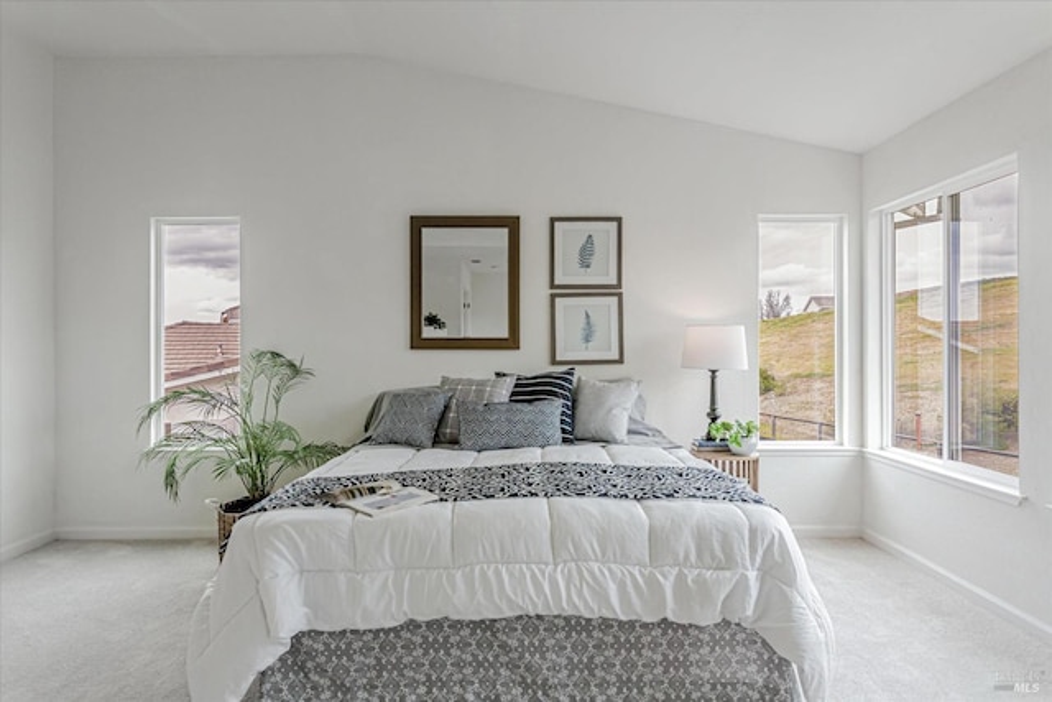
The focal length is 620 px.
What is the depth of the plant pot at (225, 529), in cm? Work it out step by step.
Endpoints: (260, 500), (219, 560)
Physical size ≈ 37.7 cm
Size in pixels = √((260 - 219)² + (560 - 500)²) = 73 px
Distance from the camera = focal length · physical size / size in pixels = 620 · 37.7 / 73 = 320.2 cm
